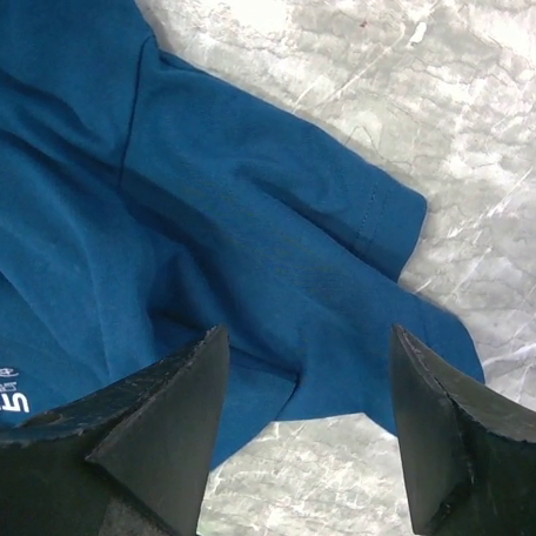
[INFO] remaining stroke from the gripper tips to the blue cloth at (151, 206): 3 in
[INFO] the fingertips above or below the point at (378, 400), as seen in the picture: above
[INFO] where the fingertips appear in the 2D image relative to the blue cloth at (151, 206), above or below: below
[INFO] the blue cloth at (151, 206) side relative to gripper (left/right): left
